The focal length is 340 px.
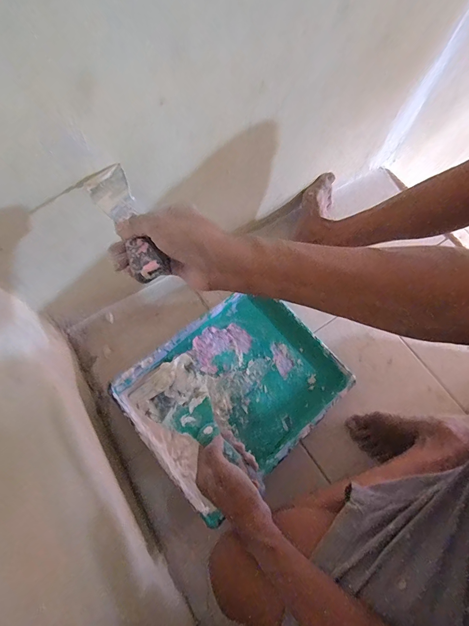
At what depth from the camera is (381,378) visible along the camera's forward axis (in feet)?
2.187

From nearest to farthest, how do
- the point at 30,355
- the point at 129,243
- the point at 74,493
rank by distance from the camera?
the point at 129,243 < the point at 74,493 < the point at 30,355

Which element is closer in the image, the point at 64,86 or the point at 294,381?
the point at 64,86

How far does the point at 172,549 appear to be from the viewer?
0.556 m

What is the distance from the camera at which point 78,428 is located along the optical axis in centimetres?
47.5

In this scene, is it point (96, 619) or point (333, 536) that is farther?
point (333, 536)

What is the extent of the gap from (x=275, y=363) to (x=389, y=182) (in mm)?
531

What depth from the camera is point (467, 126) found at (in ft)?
3.394

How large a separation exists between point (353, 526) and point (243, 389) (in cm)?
29.6

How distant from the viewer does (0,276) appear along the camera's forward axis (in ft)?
1.533

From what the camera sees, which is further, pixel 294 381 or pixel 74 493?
pixel 294 381

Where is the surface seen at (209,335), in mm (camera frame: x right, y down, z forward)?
(-48, 43, 664)

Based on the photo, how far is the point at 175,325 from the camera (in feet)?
2.267

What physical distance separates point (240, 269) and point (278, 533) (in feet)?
0.946

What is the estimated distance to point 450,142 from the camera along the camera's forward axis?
3.566 ft

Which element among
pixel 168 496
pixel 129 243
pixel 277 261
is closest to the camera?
pixel 277 261

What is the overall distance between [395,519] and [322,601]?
0.114 metres

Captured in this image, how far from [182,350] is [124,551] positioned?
31.9cm

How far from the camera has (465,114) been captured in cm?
94.9

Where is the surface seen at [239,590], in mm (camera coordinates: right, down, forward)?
(6, 316, 391)

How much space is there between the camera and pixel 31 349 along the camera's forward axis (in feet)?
1.544

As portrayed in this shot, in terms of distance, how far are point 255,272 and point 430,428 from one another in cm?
43.6

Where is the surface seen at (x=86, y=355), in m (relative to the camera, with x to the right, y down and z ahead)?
(-0.283, 0.081, 0.657)
